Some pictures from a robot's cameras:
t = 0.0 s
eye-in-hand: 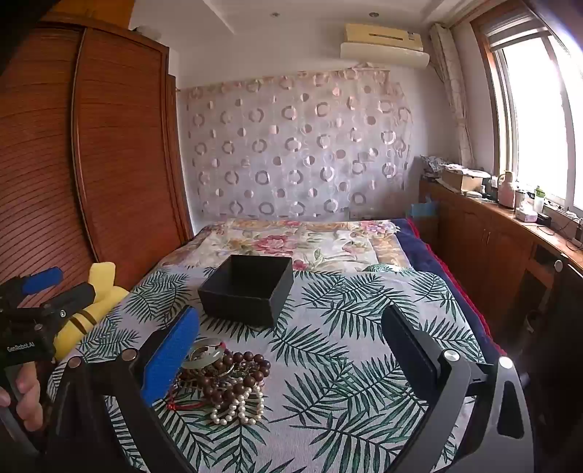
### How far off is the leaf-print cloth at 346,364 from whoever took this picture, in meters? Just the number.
0.25

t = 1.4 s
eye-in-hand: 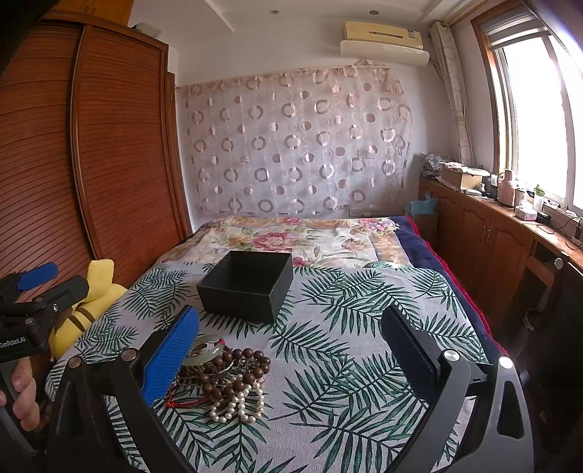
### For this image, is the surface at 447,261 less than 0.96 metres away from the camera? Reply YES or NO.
NO

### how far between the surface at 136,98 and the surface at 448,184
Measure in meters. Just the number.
2.27

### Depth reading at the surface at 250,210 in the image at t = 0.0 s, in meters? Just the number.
2.30

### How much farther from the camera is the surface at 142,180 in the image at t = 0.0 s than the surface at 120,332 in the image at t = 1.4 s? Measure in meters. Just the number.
0.72

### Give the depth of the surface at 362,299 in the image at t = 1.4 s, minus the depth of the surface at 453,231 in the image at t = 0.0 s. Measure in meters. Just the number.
-1.05

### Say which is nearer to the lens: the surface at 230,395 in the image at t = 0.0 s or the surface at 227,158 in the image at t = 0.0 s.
surface at 230,395 in the image at t = 0.0 s

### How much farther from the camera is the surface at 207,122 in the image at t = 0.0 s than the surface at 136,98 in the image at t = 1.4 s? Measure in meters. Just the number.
1.14

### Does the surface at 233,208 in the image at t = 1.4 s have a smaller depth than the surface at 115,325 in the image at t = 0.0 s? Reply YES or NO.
NO

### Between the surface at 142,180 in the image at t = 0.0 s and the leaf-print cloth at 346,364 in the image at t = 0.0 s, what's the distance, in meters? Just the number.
1.28

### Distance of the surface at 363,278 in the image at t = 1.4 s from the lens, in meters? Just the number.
0.41

